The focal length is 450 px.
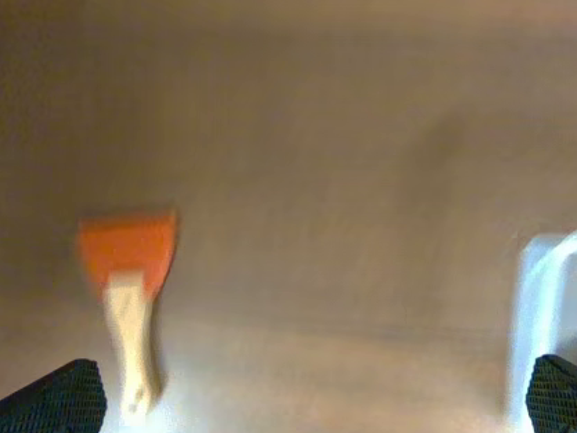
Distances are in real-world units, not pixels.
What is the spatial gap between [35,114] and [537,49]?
462 millimetres

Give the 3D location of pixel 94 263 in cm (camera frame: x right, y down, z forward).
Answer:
(-18.3, 4.5, 43.8)

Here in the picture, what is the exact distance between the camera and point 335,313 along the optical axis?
1.298 feet

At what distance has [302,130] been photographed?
399 mm

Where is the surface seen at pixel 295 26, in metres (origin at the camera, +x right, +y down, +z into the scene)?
(0.007, -0.167, 0.398)

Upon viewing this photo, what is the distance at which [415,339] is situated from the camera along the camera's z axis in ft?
1.25

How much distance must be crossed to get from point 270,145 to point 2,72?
0.28 meters

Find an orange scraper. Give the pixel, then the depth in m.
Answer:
[129,284], 0.430 m

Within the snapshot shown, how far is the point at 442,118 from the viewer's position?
37.4 cm

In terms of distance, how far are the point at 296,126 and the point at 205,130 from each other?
0.278ft

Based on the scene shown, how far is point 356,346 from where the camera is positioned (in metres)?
0.39

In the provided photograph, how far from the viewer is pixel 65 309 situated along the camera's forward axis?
449 millimetres

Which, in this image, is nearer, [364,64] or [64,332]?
[364,64]

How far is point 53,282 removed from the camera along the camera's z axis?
45.1cm

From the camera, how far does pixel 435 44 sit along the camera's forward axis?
374mm

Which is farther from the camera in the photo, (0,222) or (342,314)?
(0,222)

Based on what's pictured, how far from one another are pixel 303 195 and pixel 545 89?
0.22m

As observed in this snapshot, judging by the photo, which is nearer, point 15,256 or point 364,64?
point 364,64
